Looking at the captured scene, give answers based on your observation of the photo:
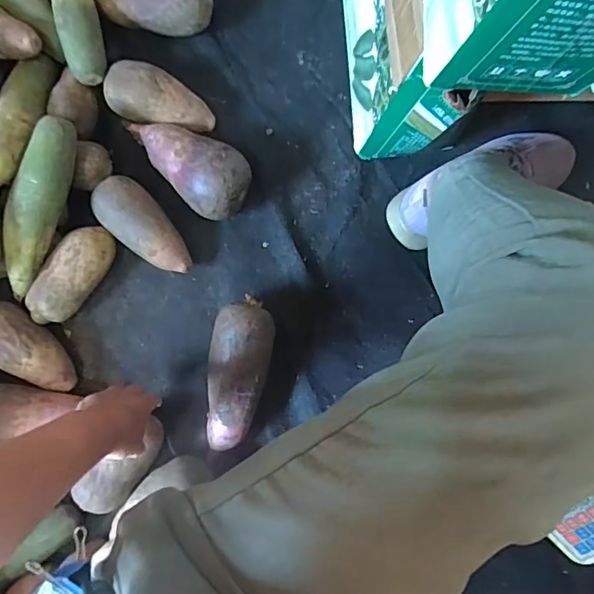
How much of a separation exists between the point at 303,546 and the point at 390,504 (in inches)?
2.02

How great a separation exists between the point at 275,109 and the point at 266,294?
25.3cm

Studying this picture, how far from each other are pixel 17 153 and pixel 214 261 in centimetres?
26.0

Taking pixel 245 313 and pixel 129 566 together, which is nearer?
pixel 129 566

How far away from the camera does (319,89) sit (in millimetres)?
673

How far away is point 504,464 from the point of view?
0.231 meters

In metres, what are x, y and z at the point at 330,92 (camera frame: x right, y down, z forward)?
(0.046, -0.278, 0.673)

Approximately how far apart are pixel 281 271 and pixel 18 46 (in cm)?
42.2

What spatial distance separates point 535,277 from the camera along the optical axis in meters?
0.247

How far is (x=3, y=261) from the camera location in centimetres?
59.0

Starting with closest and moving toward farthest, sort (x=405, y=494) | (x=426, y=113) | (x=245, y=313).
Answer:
(x=405, y=494) < (x=426, y=113) < (x=245, y=313)

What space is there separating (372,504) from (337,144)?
51.9 cm

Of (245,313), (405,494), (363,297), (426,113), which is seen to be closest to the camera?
(405,494)

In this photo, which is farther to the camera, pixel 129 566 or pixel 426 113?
pixel 426 113

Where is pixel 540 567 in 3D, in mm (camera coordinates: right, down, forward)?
(313, 347, 634)

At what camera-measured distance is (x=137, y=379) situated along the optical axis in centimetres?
65.3

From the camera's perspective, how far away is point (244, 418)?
607mm

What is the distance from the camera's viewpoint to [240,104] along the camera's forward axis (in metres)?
0.668

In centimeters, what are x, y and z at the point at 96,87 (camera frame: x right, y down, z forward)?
(-25.9, -27.0, 63.8)

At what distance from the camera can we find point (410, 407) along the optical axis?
0.253 meters

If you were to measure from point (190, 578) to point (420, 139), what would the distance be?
47.0cm

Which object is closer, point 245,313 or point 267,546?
point 267,546

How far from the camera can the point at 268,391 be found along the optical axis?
0.647 m
